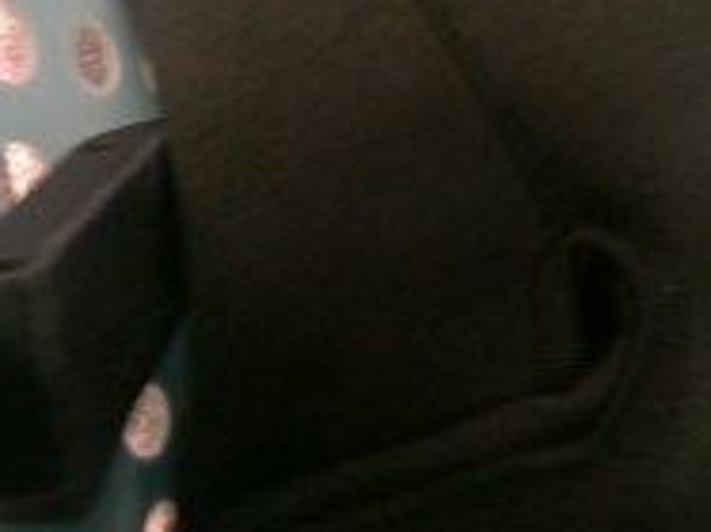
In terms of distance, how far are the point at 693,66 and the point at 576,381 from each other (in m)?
0.037

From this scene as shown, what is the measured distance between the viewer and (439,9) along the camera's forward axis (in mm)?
87

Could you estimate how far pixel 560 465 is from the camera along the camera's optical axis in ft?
0.299

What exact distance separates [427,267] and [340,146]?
0.054ft

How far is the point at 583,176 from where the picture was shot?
0.289 ft

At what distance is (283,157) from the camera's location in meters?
0.091

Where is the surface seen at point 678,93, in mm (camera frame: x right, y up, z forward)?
(35, 18, 84)

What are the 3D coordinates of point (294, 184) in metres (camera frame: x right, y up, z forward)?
(-0.006, 0.009, 0.091)

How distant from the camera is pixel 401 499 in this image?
0.311 ft

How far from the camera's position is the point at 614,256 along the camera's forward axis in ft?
0.294

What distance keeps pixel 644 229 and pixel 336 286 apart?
35mm

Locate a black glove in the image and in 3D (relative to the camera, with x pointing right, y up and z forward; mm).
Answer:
(458, 214), at (11, 6, 90)

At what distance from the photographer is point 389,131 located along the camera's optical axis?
0.089m

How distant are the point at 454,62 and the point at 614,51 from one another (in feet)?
0.056

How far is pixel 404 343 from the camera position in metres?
0.094
